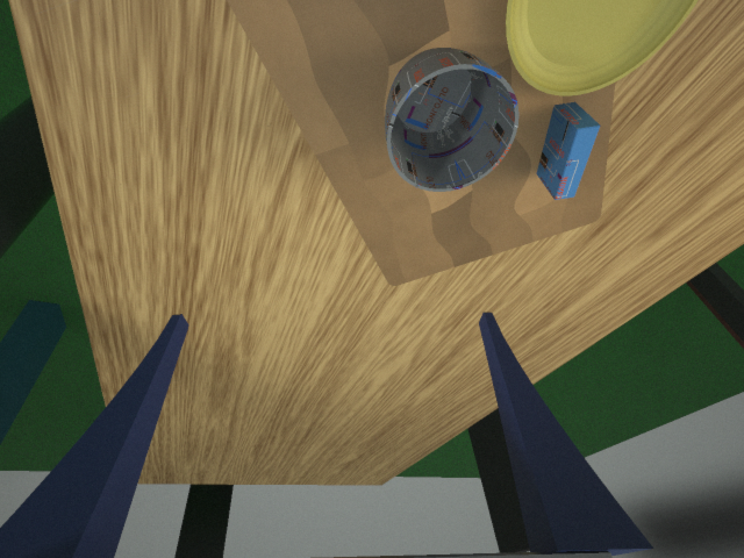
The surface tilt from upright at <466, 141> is 12 deg.
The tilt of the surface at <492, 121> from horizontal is 82 deg.
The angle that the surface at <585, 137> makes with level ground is 0 deg.
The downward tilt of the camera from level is 42 deg.
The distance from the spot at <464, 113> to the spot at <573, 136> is 8.9 cm.
